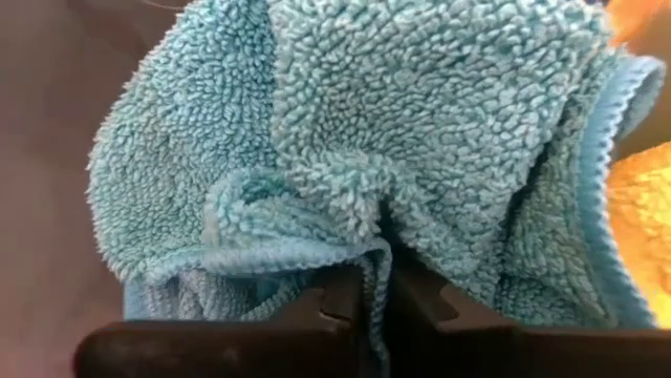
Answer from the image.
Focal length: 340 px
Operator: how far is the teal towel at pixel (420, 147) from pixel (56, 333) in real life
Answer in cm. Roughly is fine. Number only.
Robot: 18
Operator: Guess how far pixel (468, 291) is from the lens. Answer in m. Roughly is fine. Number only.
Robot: 0.09
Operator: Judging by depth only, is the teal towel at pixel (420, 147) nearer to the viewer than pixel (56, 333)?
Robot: yep
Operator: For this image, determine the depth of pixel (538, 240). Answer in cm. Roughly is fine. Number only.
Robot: 8
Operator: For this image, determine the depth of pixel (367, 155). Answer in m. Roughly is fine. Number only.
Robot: 0.08
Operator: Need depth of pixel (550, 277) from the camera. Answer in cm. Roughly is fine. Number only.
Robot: 8
